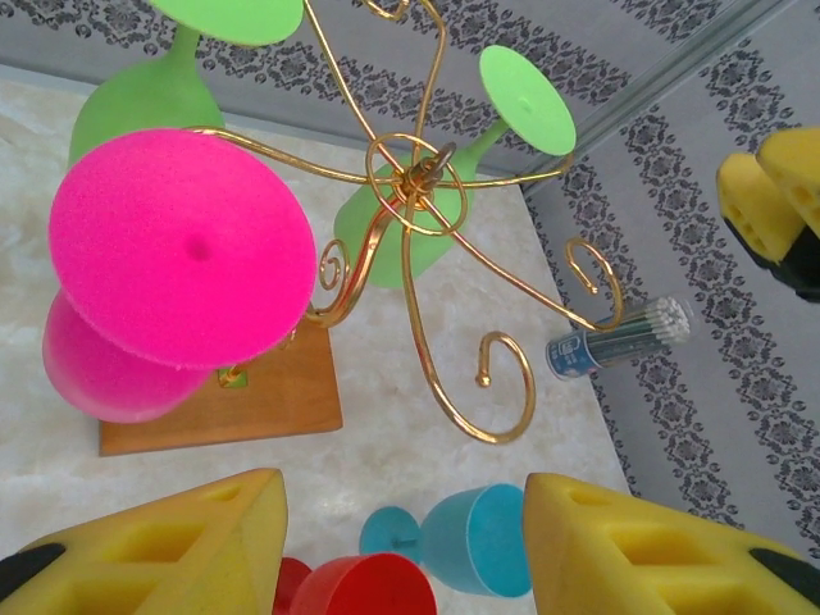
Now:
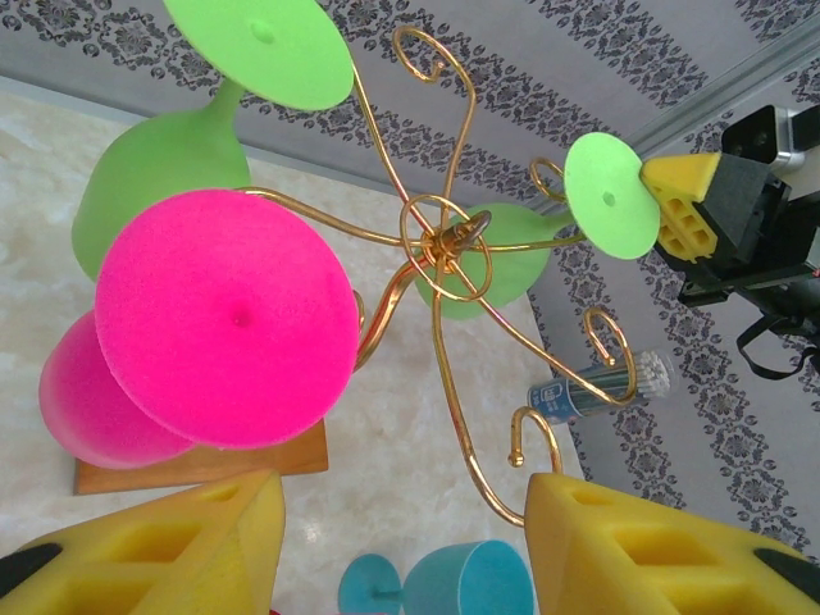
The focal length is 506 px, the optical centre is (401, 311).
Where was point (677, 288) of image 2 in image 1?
[696, 232]
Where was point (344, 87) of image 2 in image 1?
[292, 24]
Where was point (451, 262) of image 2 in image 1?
[422, 198]
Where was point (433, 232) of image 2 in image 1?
[402, 170]
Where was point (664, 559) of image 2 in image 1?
on the gripper
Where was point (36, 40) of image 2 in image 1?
[30, 25]
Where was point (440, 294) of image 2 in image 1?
[410, 229]
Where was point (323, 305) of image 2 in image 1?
[274, 233]
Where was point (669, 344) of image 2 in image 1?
[690, 289]
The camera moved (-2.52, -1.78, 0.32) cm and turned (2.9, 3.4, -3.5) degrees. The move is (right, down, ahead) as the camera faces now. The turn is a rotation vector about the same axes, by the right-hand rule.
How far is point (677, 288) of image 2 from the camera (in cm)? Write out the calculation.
Same point in image 1: (696, 232)
Lens distortion: small
Corrected for the turn = (696, 232) rotated by (-2.9, -3.4, 3.5) degrees = (659, 277)
Shift in x = 659 - 677 = -18 px
Pixels from centre = 659 - 401 = 258 px
Depth = (focal length · move right - pixels from centre · move ahead) / shift = (506 · (-2.52) - 258 · 0.32) / (-18) = (-1275.12 - 82.56) / (-18) = -1357.68 / (-18) = 75.4 cm
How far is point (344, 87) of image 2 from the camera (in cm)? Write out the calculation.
Same point in image 1: (292, 24)
Lens distortion: small
Corrected for the turn = (292, 24) rotated by (-2.9, -3.4, 3.5) degrees = (280, 47)
Shift in x = 280 - 344 = -64 px
Pixels from centre = 280 - 401 = -121 px
Depth = (focal length · move right - pixels from centre · move ahead) / shift = (506 · (-2.52) - (-121) · 0.32) / (-64) = (-1275.12 - (-38.72)) / (-64) = -1236.4 / (-64) = 19.3 cm
